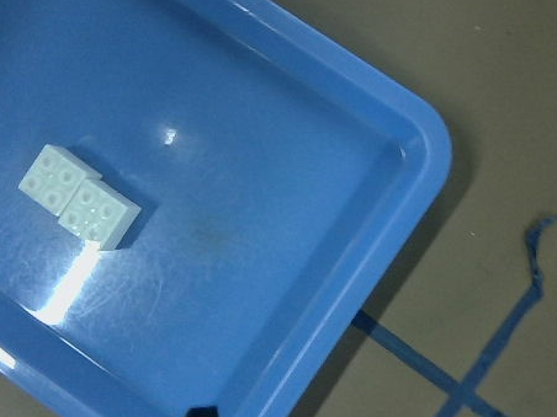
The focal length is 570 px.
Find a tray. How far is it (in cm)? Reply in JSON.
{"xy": [281, 167], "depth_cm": 35.3}
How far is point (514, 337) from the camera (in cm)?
34.1
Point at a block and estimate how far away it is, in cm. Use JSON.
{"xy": [57, 172], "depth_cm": 34.5}
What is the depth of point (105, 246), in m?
0.345
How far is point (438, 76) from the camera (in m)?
0.347
